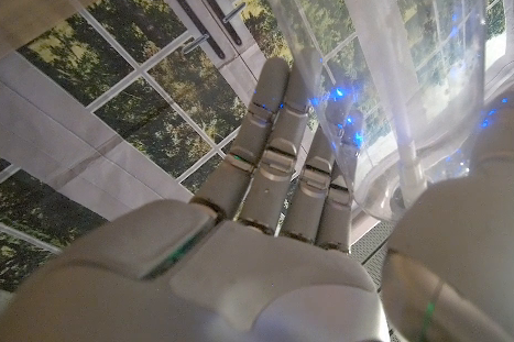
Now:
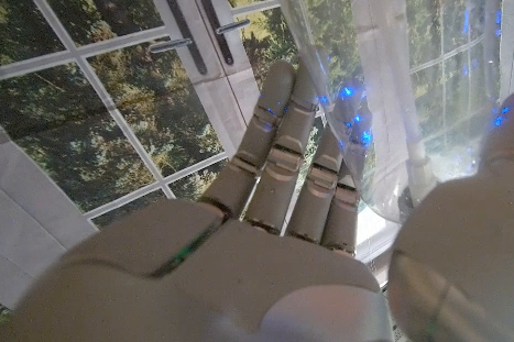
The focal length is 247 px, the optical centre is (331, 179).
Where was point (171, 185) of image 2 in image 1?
[223, 149]
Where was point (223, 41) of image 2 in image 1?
[230, 27]
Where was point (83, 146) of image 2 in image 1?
[162, 134]
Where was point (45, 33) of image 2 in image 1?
[120, 62]
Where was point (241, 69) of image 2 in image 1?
[249, 46]
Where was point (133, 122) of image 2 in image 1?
[187, 109]
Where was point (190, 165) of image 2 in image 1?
[232, 131]
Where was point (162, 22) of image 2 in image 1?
[185, 28]
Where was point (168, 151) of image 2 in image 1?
[215, 124]
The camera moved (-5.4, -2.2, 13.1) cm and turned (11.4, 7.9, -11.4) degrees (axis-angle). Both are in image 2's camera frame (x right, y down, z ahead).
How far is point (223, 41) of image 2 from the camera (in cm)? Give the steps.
Match in image 1: (230, 27)
Lens distortion: small, but non-square pixels can throw off triangulation
Depth by eye ≈ 41.3 cm
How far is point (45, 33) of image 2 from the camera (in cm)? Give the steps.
Match in image 1: (120, 62)
Lens distortion: small, but non-square pixels can throw off triangulation
Depth by eye ≈ 31.8 cm
